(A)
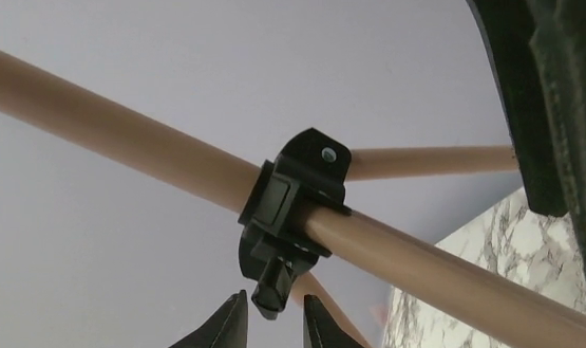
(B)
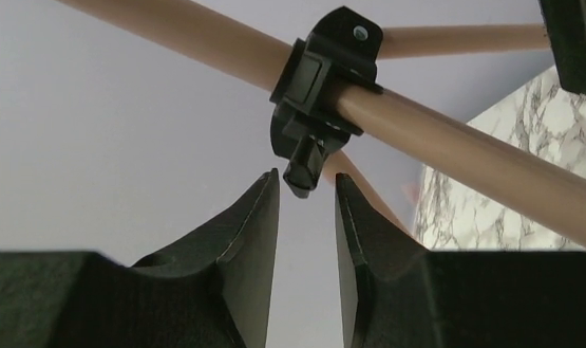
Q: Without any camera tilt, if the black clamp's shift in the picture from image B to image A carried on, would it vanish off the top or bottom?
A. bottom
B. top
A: A
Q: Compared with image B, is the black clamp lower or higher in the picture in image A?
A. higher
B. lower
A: B
